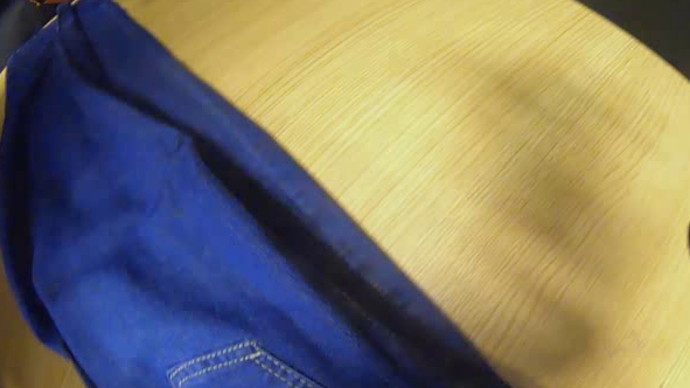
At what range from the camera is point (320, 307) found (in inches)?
7.08

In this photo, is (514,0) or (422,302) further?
(514,0)

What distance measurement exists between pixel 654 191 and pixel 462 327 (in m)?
0.17

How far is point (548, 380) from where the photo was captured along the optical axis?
163 millimetres

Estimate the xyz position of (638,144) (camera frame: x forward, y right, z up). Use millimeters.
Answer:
(207, 199, 51)

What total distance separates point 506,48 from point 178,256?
26.5 centimetres

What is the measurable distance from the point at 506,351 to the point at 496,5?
294mm

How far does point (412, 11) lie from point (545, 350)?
286mm

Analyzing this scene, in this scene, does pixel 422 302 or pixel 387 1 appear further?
pixel 387 1

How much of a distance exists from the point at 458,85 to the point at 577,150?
9.1 cm

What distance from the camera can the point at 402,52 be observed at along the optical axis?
0.809ft

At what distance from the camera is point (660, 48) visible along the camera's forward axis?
0.21m

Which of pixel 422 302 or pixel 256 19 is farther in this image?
pixel 256 19

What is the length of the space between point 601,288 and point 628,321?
0.03 meters

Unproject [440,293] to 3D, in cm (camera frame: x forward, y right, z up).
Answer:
(18.8, 5.0, -6.0)

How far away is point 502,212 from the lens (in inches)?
7.88

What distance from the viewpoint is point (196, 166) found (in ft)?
0.72

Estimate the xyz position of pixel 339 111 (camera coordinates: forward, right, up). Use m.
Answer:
(0.233, -0.006, 0.058)

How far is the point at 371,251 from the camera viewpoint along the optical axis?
0.648 feet

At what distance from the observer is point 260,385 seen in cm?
17.6

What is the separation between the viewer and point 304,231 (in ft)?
0.67
